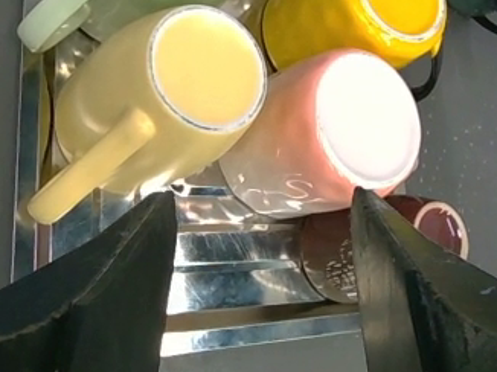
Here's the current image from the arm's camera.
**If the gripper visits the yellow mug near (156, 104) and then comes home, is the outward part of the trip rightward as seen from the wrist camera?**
no

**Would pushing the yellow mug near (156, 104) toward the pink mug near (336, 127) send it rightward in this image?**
yes

